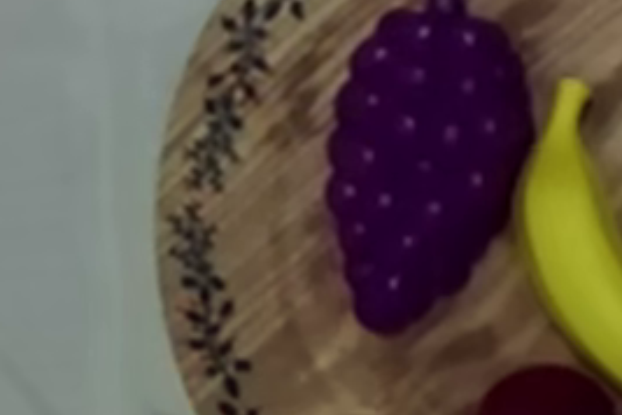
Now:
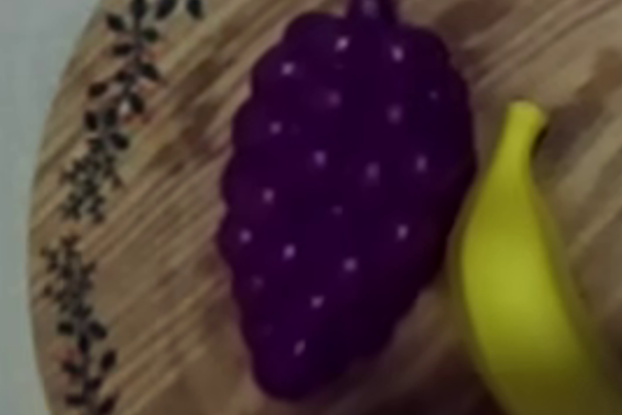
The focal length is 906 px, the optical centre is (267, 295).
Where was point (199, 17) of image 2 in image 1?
[301, 17]
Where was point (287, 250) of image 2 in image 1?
[384, 199]
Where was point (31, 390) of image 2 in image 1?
[156, 339]
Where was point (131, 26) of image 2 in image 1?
[243, 27]
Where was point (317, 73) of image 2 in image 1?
[405, 57]
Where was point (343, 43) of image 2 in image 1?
[424, 32]
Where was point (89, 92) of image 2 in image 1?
[208, 82]
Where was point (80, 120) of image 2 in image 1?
[200, 106]
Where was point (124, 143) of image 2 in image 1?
[239, 124]
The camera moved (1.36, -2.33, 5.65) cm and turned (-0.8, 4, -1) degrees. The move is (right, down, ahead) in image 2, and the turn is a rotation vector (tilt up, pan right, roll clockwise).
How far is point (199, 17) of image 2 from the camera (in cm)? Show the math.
Same point in image 1: (301, 17)
Lens distortion: too large to triangulate
Depth ≈ 29.4 cm
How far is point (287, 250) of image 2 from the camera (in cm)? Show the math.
Same point in image 1: (384, 199)
Lens distortion: small
Without the rotation = (384, 199) rotated by (0.8, -4, 1) degrees = (322, 188)
Shift in y = 188 - 250 = -62 px
Pixels from centre = 188 - 295 = -107 px
Depth = (focal length × move down - pixels from centre × move ahead) / shift = (906 × (-2.33) - (-107) × 5.65) / (-62) = (-2110.98 - (-604.55)) / (-62) = -1506.43 / (-62) = 24.3 cm
